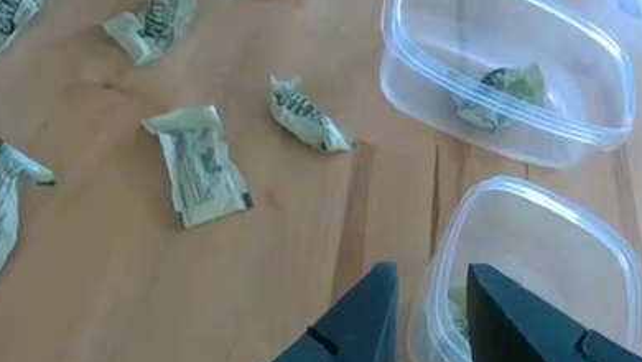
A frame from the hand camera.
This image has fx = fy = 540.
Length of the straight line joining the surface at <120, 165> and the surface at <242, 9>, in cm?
11.7 cm.
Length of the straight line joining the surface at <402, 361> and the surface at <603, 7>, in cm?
33.9 cm.
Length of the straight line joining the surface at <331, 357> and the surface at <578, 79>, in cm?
32.7 cm.
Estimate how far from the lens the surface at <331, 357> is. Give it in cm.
6.7 cm.
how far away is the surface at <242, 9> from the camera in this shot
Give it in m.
0.305 m.
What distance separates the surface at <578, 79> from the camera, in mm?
334 mm.
